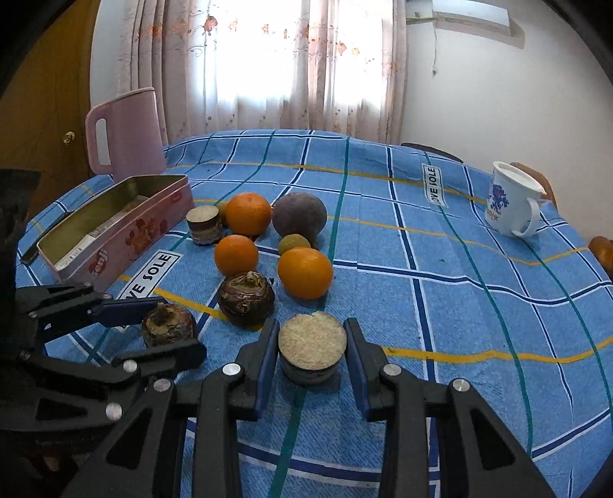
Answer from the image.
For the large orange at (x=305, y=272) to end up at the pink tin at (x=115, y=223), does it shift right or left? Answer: Left.
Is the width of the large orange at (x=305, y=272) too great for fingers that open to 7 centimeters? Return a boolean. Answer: False
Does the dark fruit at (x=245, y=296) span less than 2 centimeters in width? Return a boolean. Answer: False
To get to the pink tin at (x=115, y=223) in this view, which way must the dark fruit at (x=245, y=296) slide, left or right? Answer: Left.
